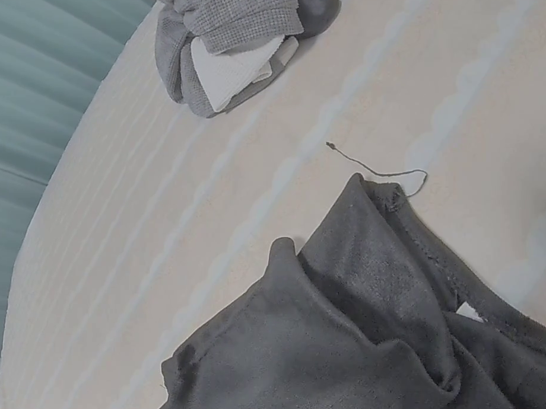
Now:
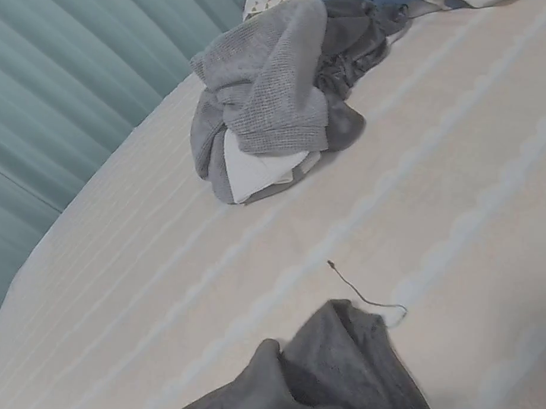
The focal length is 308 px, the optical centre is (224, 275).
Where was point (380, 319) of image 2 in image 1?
[398, 188]
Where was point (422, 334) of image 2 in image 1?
[449, 195]
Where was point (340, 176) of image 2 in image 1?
[323, 57]
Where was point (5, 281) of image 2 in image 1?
[8, 269]
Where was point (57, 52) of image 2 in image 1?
[6, 25]
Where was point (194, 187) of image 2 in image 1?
[171, 112]
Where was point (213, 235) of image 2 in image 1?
[198, 152]
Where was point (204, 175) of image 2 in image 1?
[178, 97]
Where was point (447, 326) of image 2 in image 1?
[476, 181]
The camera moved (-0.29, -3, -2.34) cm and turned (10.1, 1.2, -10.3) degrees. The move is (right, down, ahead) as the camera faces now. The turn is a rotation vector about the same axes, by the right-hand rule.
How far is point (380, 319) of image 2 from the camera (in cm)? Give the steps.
Match in image 1: (398, 188)
Lens distortion: too large to triangulate
Estimated depth: about 17.6 cm
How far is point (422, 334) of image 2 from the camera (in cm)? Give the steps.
Match in image 1: (449, 195)
Lens distortion: too large to triangulate
Estimated depth: about 15.8 cm
